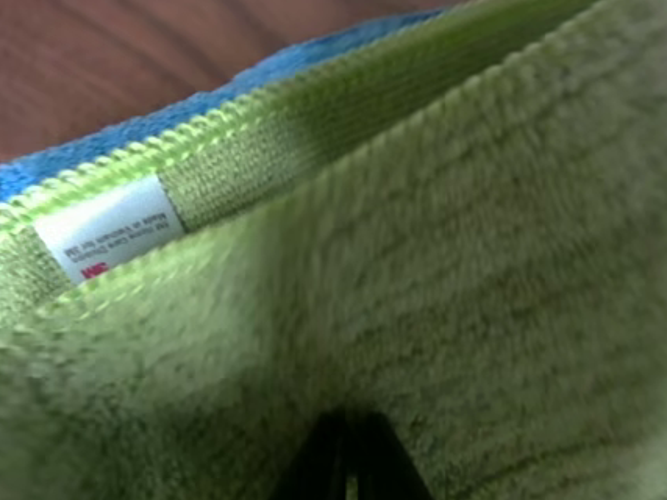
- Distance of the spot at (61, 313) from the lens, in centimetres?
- Approximately 8.7 centimetres.
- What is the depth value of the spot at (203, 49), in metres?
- Approximately 0.197 metres.
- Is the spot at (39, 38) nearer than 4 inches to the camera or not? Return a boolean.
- False
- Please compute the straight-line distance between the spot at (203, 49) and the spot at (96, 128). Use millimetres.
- Approximately 50 millimetres.
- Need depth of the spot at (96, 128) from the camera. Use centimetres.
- Approximately 18.4 centimetres.
